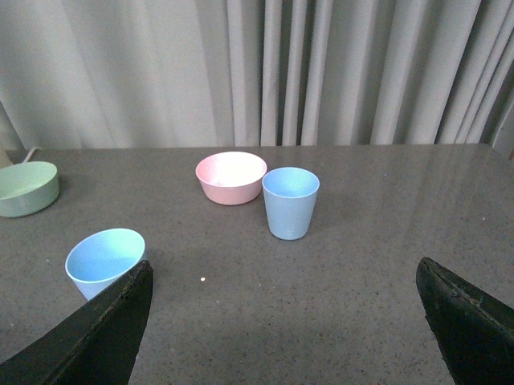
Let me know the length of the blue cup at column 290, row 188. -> 104 mm
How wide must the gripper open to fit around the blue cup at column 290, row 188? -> 65 mm
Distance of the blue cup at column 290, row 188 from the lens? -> 472 mm
